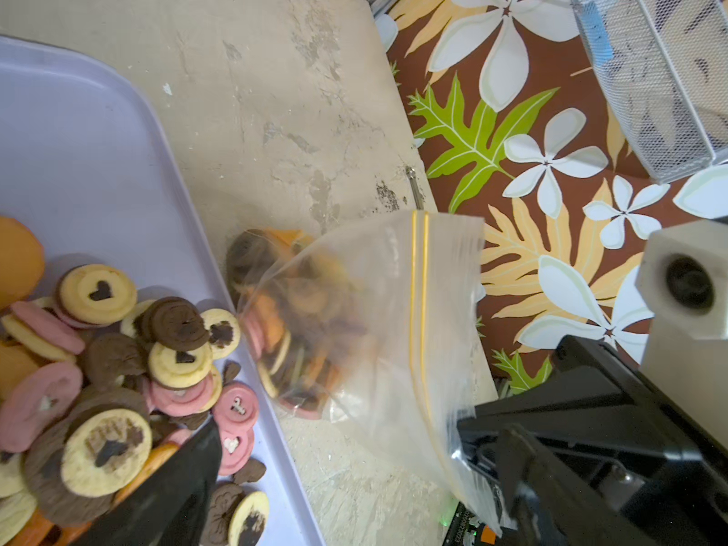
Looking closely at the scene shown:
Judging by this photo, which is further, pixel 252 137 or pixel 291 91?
pixel 291 91

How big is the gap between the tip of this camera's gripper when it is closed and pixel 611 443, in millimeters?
99

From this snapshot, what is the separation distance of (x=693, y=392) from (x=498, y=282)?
473 mm

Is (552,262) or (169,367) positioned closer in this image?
(169,367)

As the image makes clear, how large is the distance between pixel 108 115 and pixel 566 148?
22.09 inches

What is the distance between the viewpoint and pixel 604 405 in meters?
0.14

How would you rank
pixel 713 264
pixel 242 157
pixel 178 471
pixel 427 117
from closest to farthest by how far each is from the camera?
pixel 178 471, pixel 713 264, pixel 242 157, pixel 427 117

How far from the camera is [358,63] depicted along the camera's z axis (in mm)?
451

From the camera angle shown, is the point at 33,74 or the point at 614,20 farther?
the point at 614,20

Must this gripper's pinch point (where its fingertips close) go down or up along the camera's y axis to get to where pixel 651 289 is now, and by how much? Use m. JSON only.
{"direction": "up", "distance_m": 0.043}

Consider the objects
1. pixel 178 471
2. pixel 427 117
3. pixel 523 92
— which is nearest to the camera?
pixel 178 471

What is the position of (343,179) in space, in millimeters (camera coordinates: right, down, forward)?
(-24, -103, 360)

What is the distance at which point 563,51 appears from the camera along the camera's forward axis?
45.2 centimetres

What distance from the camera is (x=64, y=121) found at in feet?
0.56

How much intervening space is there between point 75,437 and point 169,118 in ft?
0.63

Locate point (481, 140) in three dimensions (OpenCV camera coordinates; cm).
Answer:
(20.9, -22.1, 54.6)

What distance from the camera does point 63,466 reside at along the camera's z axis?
11.8 cm

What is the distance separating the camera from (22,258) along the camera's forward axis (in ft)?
0.46

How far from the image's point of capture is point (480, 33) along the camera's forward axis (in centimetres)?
50.8

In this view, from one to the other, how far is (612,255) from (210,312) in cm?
55.8

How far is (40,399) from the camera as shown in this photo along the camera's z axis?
0.12 m

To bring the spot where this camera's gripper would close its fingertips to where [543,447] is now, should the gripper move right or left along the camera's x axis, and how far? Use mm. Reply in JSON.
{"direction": "right", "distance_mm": 48}

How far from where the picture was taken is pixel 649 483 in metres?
0.12

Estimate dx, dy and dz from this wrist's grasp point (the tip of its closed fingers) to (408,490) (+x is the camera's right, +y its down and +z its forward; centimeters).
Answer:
(4.7, 16.5, 22.9)

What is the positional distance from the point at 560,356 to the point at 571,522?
132 millimetres

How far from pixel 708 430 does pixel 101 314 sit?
10.69 inches

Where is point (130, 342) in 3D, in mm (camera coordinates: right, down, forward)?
(-120, 34, 157)
